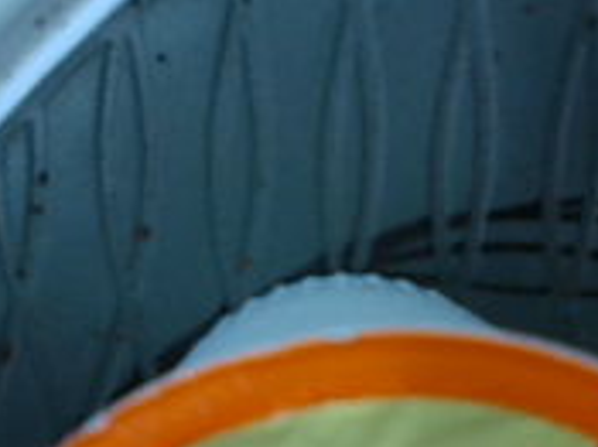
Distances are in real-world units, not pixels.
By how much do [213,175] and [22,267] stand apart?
20 mm

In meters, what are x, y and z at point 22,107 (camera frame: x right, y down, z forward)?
(-0.025, -0.010, 0.092)

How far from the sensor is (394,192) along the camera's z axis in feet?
0.31

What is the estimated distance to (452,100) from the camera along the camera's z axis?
9.2cm

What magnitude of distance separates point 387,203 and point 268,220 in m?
0.01

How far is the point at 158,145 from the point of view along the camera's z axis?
3.67 inches

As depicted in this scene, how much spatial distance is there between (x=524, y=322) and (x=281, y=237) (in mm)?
24

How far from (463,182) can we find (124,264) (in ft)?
0.10

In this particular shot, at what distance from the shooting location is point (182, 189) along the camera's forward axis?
9.4cm

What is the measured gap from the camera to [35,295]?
0.314 ft

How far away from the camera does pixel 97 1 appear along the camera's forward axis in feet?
0.29

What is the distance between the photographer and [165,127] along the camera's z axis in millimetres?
93

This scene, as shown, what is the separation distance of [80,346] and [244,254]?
0.02 meters

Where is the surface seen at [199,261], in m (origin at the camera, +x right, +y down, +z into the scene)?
(-0.009, 0.003, 0.095)

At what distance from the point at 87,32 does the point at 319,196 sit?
2.5cm

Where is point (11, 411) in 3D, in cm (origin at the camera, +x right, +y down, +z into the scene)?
(-2.7, 1.8, 9.8)

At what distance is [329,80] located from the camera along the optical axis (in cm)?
9.2

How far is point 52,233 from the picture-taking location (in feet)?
0.31
